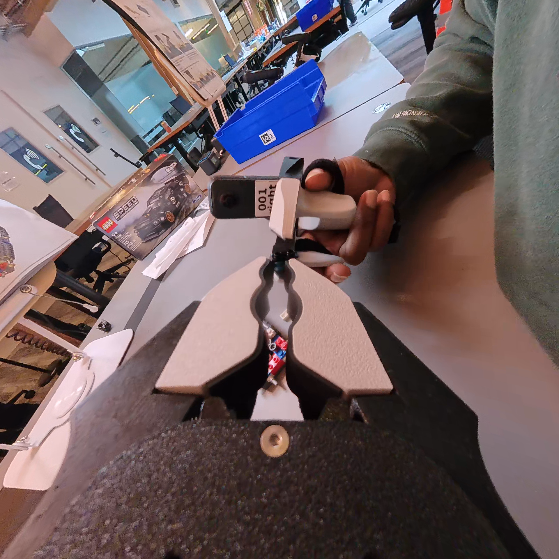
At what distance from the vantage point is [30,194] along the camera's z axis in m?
3.743

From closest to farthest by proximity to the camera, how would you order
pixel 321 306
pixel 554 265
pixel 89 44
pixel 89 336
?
1. pixel 321 306
2. pixel 554 265
3. pixel 89 336
4. pixel 89 44

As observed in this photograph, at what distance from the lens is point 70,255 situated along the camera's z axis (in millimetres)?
1591

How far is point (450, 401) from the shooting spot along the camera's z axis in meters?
0.061

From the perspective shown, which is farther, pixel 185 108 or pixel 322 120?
pixel 185 108

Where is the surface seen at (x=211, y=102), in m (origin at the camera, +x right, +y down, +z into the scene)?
(-0.287, -0.747, 0.989)

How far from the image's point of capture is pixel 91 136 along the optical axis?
15.682 ft

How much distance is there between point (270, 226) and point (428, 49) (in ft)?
4.627

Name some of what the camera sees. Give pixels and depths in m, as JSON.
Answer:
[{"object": "grey table", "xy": [408, 317], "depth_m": 0.206}]

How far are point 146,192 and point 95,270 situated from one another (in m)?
2.553

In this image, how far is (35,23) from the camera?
13.144 feet

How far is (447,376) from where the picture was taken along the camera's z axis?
0.167m

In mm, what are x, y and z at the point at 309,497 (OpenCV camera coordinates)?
(5, 39, 42)

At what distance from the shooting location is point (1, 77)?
373.0 centimetres

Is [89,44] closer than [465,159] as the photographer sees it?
No

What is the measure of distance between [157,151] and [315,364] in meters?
4.861

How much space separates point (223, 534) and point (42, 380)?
3071 millimetres

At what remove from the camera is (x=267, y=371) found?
8.2 centimetres
